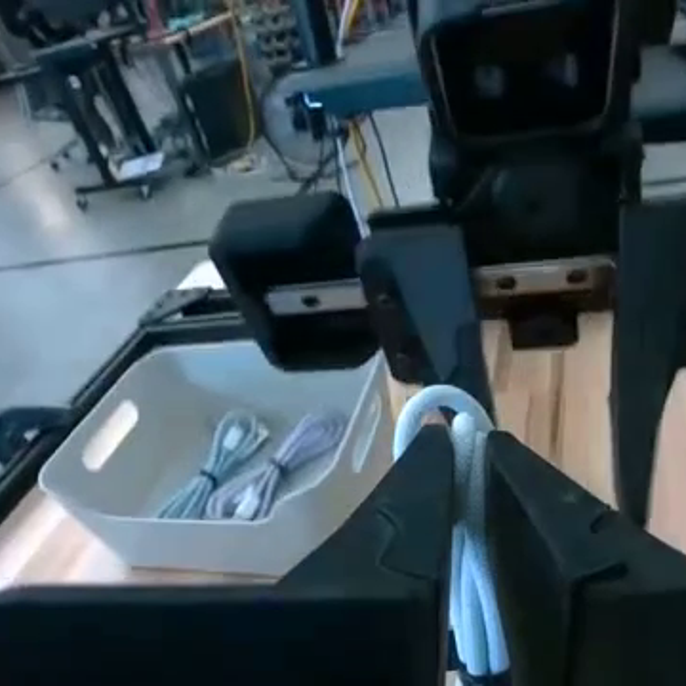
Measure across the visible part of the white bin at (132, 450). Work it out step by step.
Physical span ~ 15.6 cm
Opposite edges: (208, 571), (225, 343)
Span in the image = sqrt((225 - 208)**2 + (571 - 343)**2) = 229 px
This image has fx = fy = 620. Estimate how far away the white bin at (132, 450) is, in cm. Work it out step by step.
Depth = focal length * physical span / span in the image = 620 * 15.6 / 229 = 42.2 cm
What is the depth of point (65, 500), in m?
0.36
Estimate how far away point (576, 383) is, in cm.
44.4
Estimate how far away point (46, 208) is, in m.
4.09
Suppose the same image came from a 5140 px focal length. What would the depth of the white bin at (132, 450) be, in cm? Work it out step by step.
Depth = focal length * physical span / span in the image = 5140 * 15.6 / 229 = 350.1 cm
